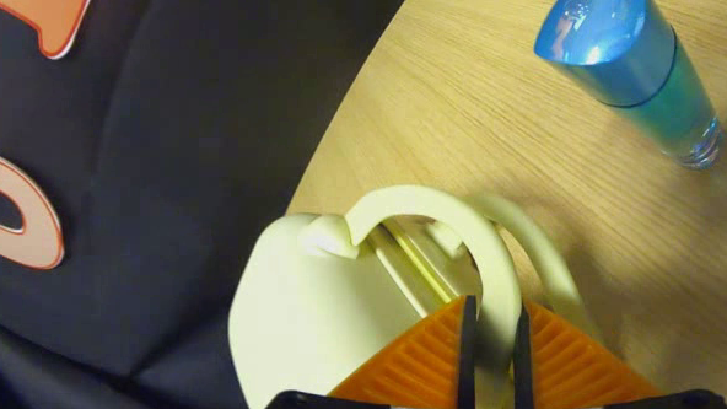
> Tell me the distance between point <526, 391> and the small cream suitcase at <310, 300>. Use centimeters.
Approximately 13.3 cm.
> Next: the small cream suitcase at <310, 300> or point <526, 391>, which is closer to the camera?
Point <526, 391> is nearer.
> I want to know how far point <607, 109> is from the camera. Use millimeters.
It's about 238 mm away.
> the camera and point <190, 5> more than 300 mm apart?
Yep
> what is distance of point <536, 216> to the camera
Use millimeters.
Maybe 280 mm.
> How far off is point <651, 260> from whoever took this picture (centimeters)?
Maybe 19.6 cm.
